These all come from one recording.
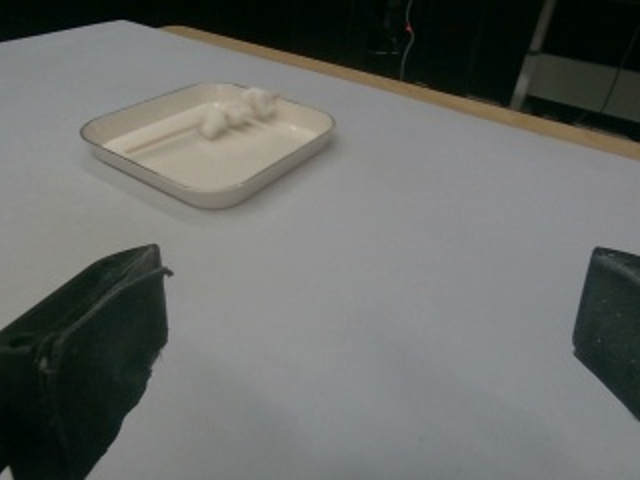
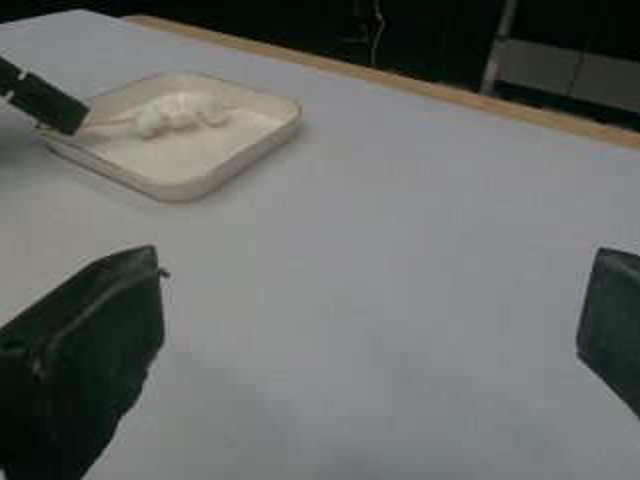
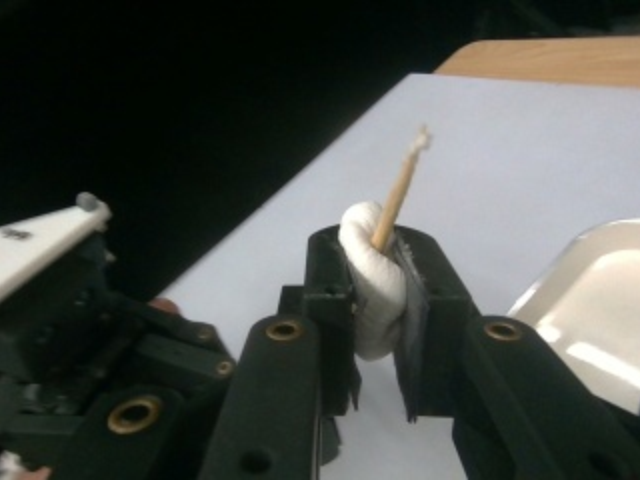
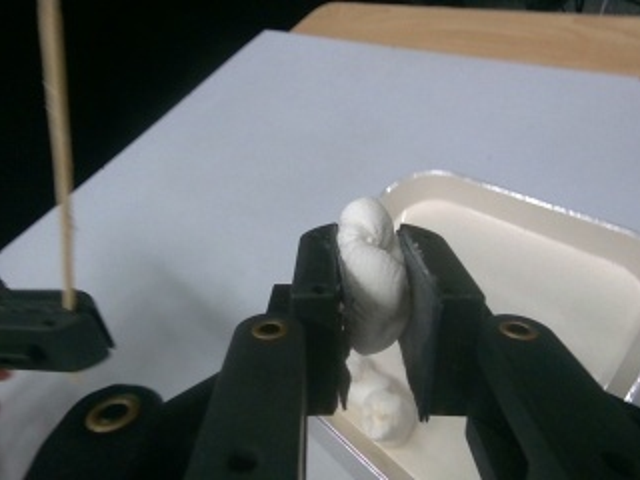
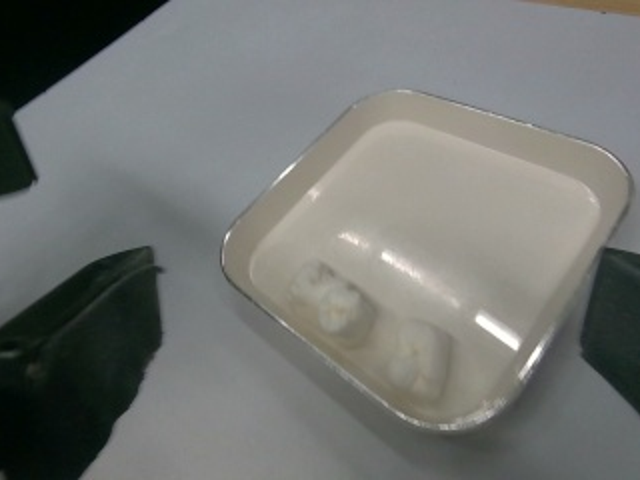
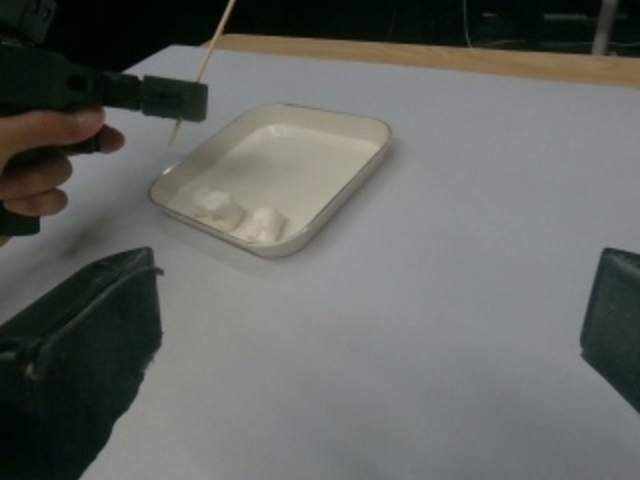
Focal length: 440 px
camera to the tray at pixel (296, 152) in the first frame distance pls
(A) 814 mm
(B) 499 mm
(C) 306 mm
(C) 306 mm
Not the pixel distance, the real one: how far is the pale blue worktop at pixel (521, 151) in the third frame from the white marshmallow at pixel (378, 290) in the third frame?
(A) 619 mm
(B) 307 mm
(B) 307 mm
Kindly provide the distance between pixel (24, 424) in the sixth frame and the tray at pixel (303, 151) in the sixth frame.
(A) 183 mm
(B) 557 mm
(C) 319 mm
(C) 319 mm
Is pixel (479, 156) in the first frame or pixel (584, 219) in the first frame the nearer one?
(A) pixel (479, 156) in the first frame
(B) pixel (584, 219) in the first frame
(B) pixel (584, 219) in the first frame
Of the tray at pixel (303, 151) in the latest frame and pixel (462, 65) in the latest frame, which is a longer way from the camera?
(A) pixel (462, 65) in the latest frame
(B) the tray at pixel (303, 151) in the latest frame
(A) pixel (462, 65) in the latest frame
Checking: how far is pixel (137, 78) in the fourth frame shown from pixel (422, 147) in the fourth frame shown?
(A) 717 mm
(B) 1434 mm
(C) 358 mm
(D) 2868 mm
(A) 717 mm
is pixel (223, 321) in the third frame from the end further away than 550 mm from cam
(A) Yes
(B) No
(B) No
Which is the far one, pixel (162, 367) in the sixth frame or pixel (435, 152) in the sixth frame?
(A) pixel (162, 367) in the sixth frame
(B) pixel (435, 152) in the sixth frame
(B) pixel (435, 152) in the sixth frame
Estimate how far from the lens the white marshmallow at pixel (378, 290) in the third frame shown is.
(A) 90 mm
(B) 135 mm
(A) 90 mm
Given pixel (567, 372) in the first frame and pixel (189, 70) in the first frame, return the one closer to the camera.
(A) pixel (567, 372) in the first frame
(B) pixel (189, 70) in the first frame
(A) pixel (567, 372) in the first frame
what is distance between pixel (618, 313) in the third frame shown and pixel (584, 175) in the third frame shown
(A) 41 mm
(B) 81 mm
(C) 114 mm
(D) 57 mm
(C) 114 mm
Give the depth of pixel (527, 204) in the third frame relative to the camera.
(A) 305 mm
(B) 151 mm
(A) 305 mm
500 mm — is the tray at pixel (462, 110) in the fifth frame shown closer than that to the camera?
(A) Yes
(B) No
(A) Yes
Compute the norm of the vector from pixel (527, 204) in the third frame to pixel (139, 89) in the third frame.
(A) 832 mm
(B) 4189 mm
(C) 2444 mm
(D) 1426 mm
(A) 832 mm
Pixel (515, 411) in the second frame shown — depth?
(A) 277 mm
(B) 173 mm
(B) 173 mm
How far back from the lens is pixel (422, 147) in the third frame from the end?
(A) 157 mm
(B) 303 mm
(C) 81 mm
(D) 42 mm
(B) 303 mm
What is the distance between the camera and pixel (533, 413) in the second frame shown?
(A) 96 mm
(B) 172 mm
(B) 172 mm
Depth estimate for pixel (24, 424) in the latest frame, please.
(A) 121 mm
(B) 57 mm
(B) 57 mm
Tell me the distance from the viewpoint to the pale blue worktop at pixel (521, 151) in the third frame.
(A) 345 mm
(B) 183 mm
(A) 345 mm
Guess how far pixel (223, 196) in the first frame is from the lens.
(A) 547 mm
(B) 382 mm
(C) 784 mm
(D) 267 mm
(D) 267 mm
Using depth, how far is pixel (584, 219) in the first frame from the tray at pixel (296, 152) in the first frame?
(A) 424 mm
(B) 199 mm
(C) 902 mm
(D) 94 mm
(B) 199 mm
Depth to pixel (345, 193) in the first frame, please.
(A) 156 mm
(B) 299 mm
(B) 299 mm
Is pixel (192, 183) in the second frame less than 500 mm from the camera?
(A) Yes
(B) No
(A) Yes
